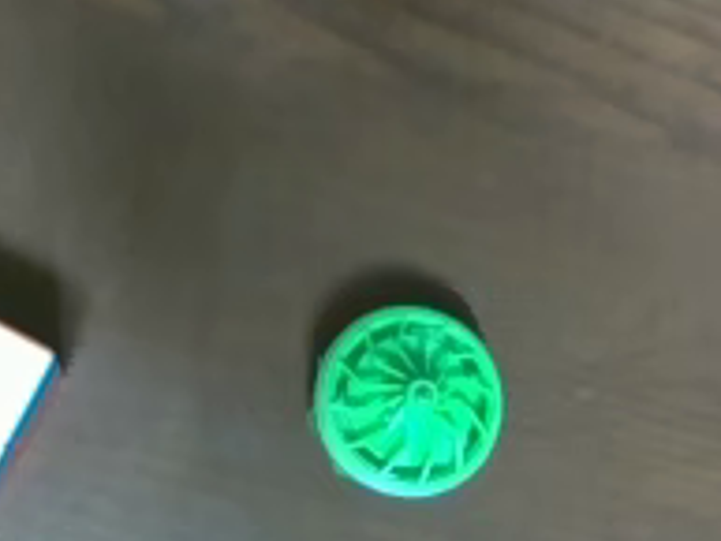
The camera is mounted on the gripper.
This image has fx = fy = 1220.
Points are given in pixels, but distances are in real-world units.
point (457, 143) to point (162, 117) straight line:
9 cm
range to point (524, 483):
36 cm
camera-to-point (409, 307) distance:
36 cm
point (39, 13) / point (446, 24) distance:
13 cm
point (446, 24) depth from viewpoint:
38 cm
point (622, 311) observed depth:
38 cm
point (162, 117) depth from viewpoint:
36 cm
